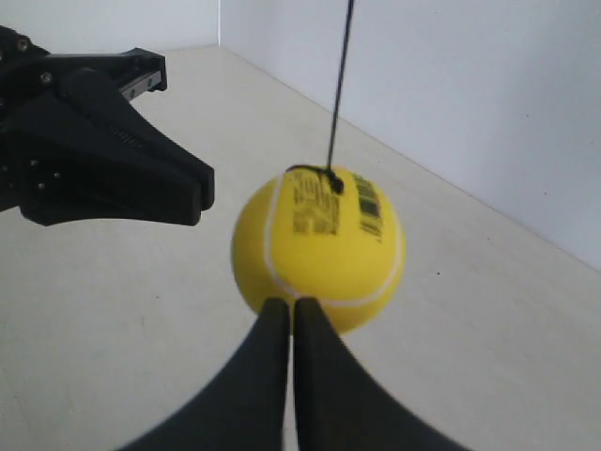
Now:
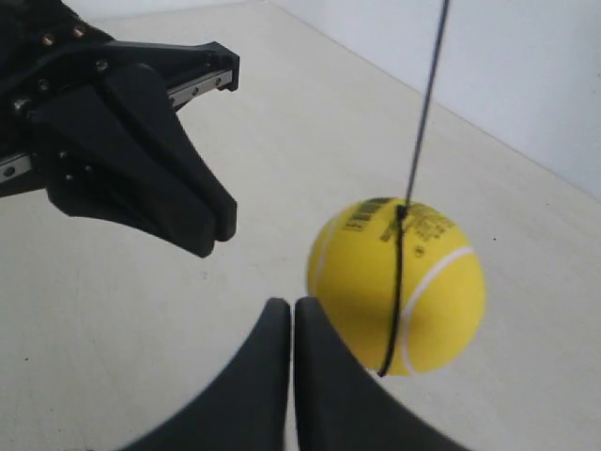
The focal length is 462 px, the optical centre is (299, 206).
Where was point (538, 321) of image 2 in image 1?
[481, 354]
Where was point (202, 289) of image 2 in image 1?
[139, 336]
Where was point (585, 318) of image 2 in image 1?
[526, 350]
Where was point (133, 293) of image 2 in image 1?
[63, 343]
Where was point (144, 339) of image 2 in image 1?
[72, 392]
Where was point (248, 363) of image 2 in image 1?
on the gripper
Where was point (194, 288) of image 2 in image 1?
[131, 335]
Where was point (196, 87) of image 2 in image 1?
moved
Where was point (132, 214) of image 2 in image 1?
moved
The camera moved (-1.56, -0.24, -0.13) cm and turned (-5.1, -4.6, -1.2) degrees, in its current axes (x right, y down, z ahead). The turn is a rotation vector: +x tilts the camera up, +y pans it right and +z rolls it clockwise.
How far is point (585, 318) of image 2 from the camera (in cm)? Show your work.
In image 1: (526, 350)
Lens distortion: small
Without the rotation = (526, 350) rotated by (5.1, 4.6, 1.2) degrees = (565, 316)
Parallax in x = 565 - 585 = -20 px
Pixels from centre = 565 - 299 = 266 px
Depth = (focal length * move right - pixels from centre * move ahead) / parallax = (462 * (-1.56) - 266 * (-0.13)) / (-20) = (-720.72 - (-34.58)) / (-20) = -686.14 / (-20) = 34.3 cm
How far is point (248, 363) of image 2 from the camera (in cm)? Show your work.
In image 1: it moves with the camera, so can't triangulate
Depth ~ 8.4 cm
